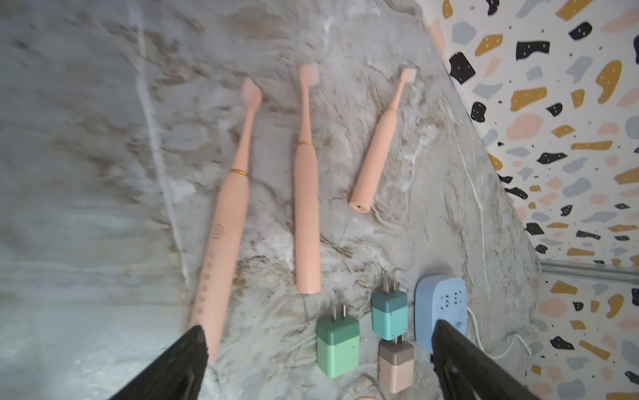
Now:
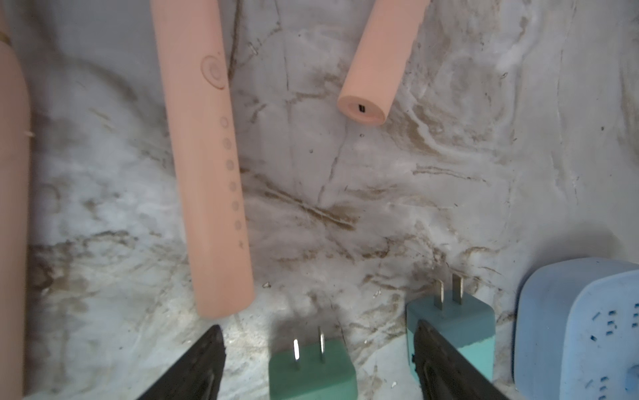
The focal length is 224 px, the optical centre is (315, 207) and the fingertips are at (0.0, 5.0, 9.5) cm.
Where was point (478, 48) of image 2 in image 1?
[395, 182]
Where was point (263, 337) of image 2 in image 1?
[314, 312]
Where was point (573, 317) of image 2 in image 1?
[434, 298]
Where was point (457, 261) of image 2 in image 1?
[390, 275]
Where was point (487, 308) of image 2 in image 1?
[404, 293]
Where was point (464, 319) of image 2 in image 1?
[396, 298]
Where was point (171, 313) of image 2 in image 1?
[277, 298]
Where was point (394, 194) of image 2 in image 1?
[367, 242]
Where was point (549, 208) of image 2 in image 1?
[424, 250]
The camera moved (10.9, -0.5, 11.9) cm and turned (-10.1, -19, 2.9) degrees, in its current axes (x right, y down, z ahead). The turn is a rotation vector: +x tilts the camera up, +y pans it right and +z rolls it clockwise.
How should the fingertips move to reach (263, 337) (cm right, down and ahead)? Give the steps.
In image 1: (314, 312)
Lens distortion: small
Corrected for the turn = (314, 312) rotated by (10.1, 19, -2.9) degrees = (393, 269)
Parallax in x = 393 - 263 = 130 px
Pixels from centre = 393 - 315 = 78 px
Depth = (focal length · move right - pixels from centre · move ahead) / parallax = (224 · 10.9 - 78 · 11.9) / 130 = (2441.6 - 928.2) / 130 = 1513.4 / 130 = 11.6 cm
Right of the camera ≈ -2.7 cm
Down from the camera ≈ 6.3 cm
Offset = (right, down, depth) - fingertips = (-2.7, 6.3, 11.6) - (0.0, 5.0, 9.5) = (-2.7, 1.3, 2.1) cm
Between the fingers? no
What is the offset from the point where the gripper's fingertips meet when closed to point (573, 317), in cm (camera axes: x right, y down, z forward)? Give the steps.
In image 1: (434, 298)
Lens distortion: small, but non-square pixels can throw off triangulation
Depth ≈ 12.9 cm
Right of the camera ≈ 14.9 cm
Down from the camera ≈ 5.9 cm
Offset = (right, down, depth) - fingertips = (14.9, 5.9, 12.9) - (0.0, 5.0, 9.5) = (14.9, 0.9, 3.4) cm
Between the fingers? no
